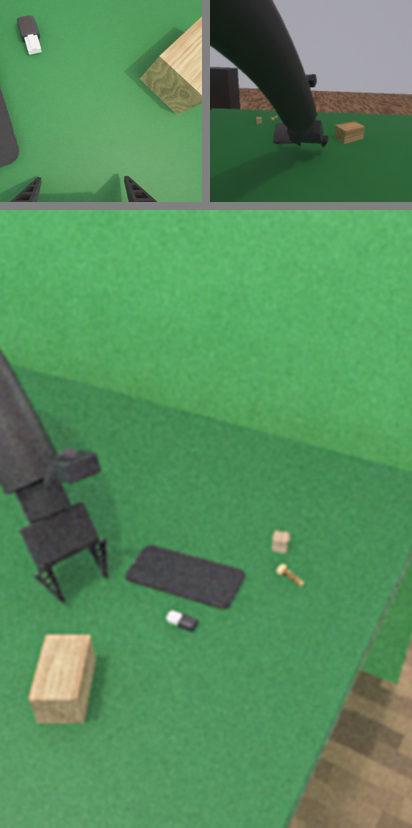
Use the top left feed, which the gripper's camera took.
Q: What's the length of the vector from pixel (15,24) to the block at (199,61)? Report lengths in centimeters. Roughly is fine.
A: 17 centimeters.
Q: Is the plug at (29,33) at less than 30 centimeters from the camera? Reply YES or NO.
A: YES.
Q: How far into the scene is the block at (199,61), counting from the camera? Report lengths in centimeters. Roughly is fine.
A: 17 centimeters.
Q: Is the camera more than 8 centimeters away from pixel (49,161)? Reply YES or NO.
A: YES.
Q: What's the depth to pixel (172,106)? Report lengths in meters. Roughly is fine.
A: 0.20 meters.
